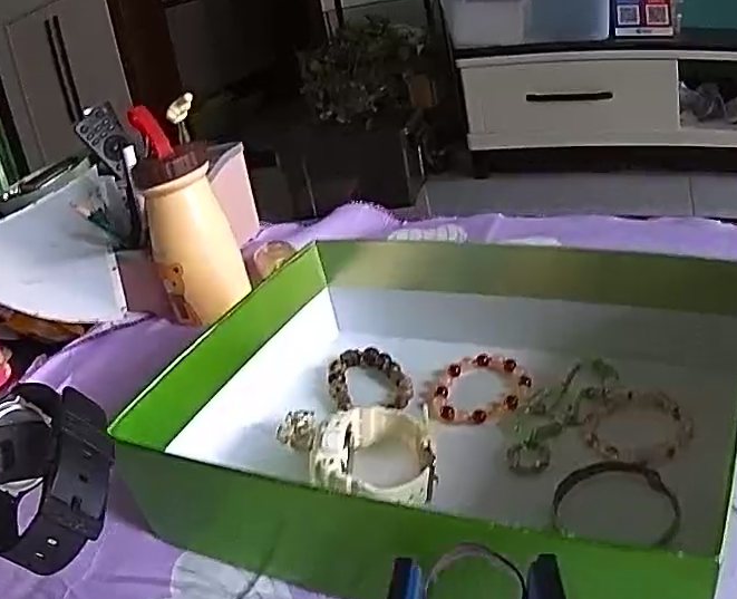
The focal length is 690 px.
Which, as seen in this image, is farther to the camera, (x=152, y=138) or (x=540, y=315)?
(x=152, y=138)

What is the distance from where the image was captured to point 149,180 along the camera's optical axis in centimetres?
50.9

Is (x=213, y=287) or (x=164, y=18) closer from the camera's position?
(x=213, y=287)

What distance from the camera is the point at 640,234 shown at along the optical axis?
53.6cm

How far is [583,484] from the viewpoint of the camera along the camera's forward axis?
30.6 centimetres

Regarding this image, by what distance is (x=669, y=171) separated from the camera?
1.820m

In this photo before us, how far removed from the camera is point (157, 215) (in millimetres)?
524

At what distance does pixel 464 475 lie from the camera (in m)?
0.333

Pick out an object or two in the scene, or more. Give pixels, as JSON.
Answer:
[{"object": "thin ring", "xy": [477, 571]}, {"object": "box", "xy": [425, 549]}]

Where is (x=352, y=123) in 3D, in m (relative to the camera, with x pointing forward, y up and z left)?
(2.039, 0.534, 0.057)

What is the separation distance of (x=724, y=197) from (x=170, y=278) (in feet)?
5.066

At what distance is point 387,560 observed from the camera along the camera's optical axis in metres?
0.246

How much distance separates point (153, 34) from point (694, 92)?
2118 mm

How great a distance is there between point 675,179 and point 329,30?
122.8 centimetres

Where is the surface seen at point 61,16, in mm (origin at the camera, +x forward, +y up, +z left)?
(2567, 1239, 1340)

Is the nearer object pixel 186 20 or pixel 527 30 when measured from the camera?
pixel 527 30

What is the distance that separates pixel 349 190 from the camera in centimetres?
195.5

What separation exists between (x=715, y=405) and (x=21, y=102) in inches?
130.21
